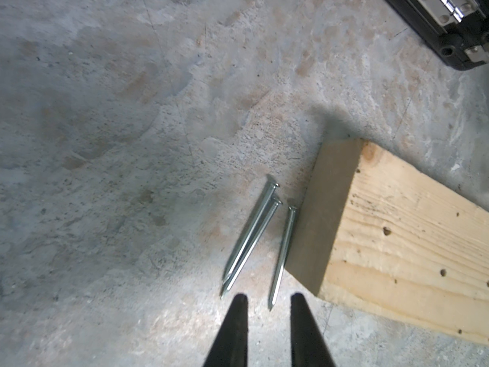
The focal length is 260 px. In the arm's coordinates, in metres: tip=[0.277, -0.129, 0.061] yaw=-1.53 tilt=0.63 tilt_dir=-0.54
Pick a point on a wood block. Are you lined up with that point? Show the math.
Wood block: pixel (401, 252)
Spot straight below the gripper: (233, 257)
Gap right in the picture ≈ 0.085 m
Gap up in the picture ≈ 0.004 m
Picture right, in the arm's axes = (cos(yaw), sin(yaw)) = (cos(-1.53), sin(-1.53)) = (0.041, -0.999)
Picture up, in the arm's axes = (-sin(yaw), cos(yaw)) = (0.999, 0.041)
Move = gap right * picture right + gap up * picture up = 0.085 * (0.041, -0.999) + 0.004 * (0.999, 0.041) = (0.007, -0.085) m
New position = tip + move = (0.277, -0.129) + (0.007, -0.085) = (0.284, -0.214) m
Distance to move = sqrt(0.007^2 + (-0.085)^2) = 0.085 m
Lined up (within 0.02 m)? 0.085 >= 0.02, so no
